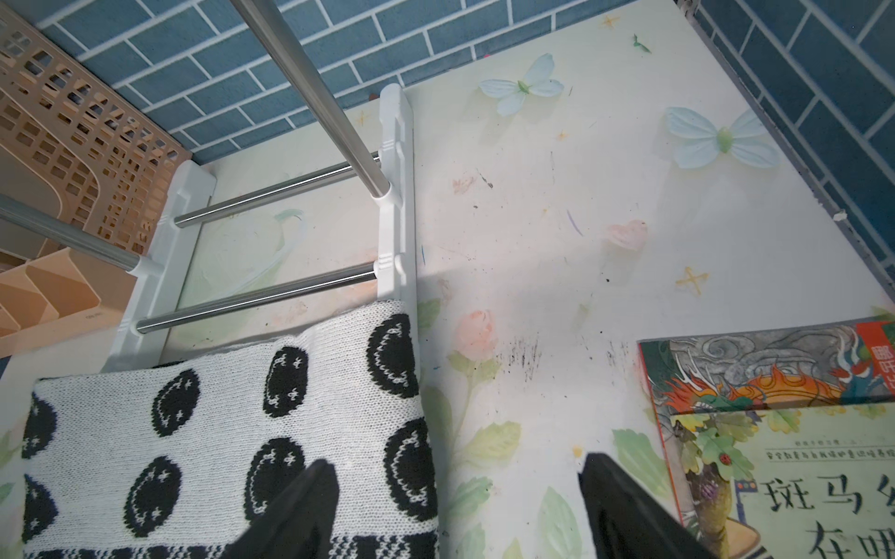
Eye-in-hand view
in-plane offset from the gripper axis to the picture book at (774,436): 230 millimeters right, then 101 millimeters down
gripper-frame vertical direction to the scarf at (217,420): down
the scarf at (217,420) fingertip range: 325 millimeters
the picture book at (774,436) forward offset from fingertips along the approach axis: 95 millimeters
